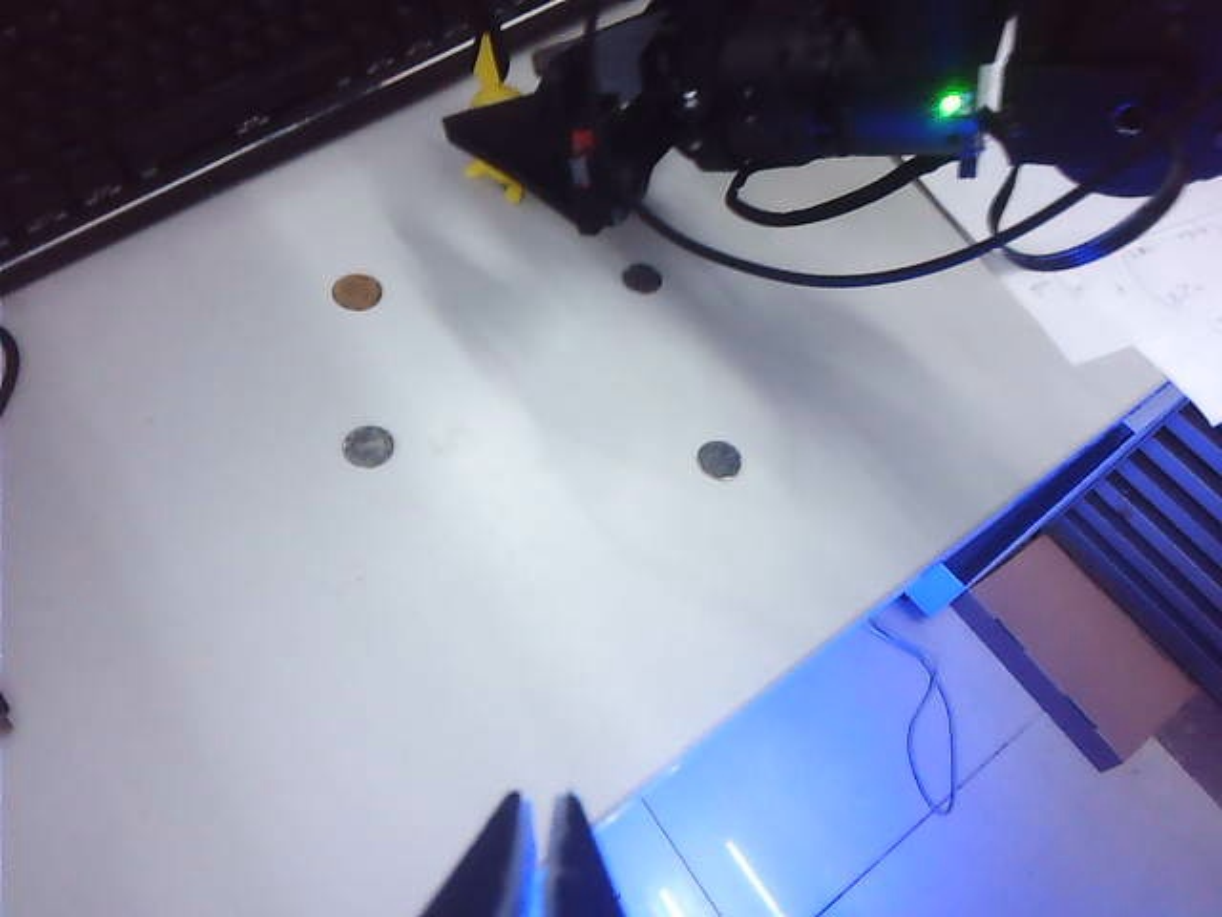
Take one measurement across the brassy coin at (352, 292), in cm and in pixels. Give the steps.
Actual size ~ 2.1 cm
Endpoints: (331, 292), (382, 292)
Apparent size = 382 - 331 = 51 px
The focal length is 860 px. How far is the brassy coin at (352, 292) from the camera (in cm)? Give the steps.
Depth = focal length * actual size / apparent size = 860 * 2.1 / 51 = 35.4 cm
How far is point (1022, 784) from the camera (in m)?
1.036
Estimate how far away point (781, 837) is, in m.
0.969
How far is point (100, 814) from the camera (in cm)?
25.7
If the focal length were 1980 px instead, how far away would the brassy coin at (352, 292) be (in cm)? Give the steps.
Depth = focal length * actual size / apparent size = 1980 * 2.1 / 51 = 81.5 cm
